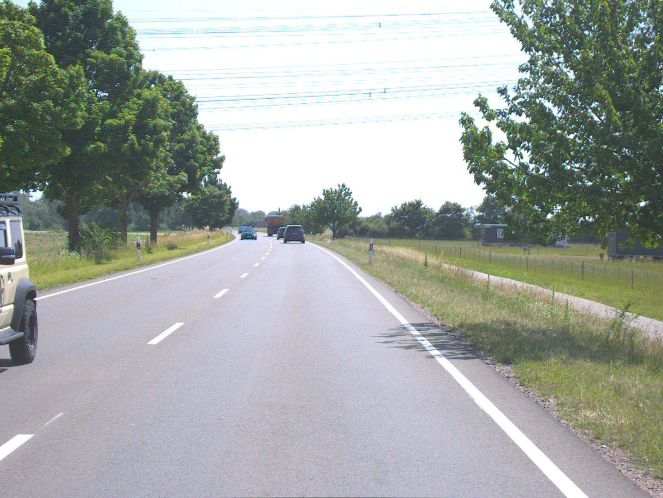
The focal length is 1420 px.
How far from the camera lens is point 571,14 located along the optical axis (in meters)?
18.5

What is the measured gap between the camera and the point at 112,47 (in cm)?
5823

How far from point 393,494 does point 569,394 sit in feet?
17.6

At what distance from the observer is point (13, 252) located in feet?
50.7

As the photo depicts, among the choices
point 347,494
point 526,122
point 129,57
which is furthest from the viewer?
point 129,57

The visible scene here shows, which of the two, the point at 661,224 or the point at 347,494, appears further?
the point at 661,224

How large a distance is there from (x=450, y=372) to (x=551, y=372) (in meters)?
1.07

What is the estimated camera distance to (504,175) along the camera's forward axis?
21062 millimetres

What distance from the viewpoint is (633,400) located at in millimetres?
12854

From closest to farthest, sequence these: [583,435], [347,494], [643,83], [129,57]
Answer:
[347,494] → [583,435] → [643,83] → [129,57]

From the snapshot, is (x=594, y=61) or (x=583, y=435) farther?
(x=594, y=61)

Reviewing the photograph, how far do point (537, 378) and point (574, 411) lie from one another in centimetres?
207

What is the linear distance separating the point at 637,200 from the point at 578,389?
24.0ft

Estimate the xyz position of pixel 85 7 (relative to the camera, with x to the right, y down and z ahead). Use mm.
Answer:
(-10122, -9874, 58362)

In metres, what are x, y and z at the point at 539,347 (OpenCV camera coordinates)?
(2.64, 1.24, 18.05)

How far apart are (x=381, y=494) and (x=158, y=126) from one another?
164 ft

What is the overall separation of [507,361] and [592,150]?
5.06m

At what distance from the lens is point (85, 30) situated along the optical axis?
57963 mm

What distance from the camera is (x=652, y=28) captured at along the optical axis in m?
18.4

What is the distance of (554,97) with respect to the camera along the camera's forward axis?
21.6m

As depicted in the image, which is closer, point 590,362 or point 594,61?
point 590,362

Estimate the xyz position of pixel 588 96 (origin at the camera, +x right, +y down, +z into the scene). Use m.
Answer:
(3.56, -2.10, 19.70)

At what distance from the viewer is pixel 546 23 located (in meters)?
21.0
